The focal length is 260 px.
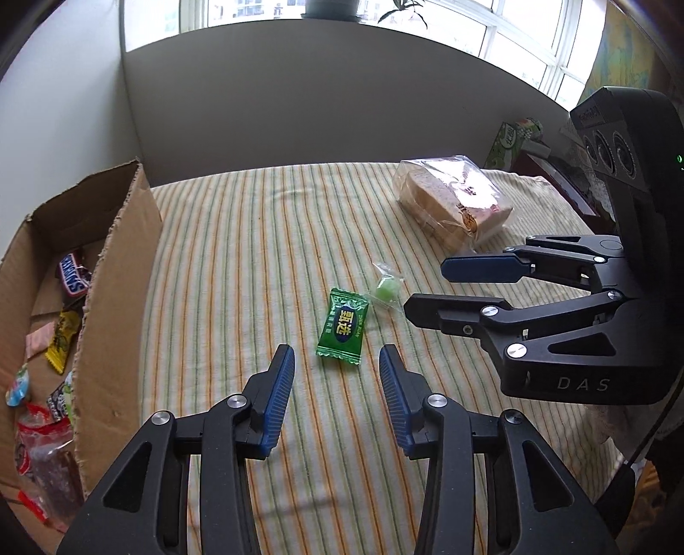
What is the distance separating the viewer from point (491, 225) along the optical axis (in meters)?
0.20

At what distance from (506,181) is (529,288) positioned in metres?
0.20

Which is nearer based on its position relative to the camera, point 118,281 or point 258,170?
point 118,281

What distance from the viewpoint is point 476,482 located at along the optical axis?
10.2 cm

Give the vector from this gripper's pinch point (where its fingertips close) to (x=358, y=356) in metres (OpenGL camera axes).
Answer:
(0.012, -0.006, -0.014)

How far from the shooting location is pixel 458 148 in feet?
2.37

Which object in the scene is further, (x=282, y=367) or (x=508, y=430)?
(x=282, y=367)

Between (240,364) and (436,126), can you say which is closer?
(240,364)

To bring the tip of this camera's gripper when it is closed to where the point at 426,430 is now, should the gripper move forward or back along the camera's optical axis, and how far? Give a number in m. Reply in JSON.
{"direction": "back", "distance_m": 0.065}

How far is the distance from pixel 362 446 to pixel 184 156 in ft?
2.38

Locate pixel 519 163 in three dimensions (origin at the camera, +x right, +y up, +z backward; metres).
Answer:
(0.596, 0.396, -0.646)

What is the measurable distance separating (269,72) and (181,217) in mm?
491

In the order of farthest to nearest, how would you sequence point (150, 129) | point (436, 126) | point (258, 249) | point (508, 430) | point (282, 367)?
point (436, 126)
point (150, 129)
point (258, 249)
point (282, 367)
point (508, 430)

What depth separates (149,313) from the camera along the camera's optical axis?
0.14 m

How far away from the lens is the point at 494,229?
0.21 m

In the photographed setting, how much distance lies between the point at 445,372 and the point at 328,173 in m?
0.21

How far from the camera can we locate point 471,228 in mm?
178

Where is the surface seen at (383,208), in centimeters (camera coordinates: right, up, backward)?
(4.1, 6.7, -22.6)

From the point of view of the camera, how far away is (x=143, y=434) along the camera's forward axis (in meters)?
0.05

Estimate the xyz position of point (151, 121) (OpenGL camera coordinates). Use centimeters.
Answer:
(-45.7, 40.0, -43.0)

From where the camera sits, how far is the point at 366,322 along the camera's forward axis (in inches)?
6.30

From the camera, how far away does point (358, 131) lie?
0.63 metres

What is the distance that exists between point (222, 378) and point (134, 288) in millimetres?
79

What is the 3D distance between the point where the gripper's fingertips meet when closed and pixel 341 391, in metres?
0.02

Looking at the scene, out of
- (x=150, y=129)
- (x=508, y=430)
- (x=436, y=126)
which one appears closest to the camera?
(x=508, y=430)

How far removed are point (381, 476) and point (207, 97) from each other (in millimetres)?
708

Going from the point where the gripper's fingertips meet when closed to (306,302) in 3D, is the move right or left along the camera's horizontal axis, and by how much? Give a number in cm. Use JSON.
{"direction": "left", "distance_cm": 1.9}
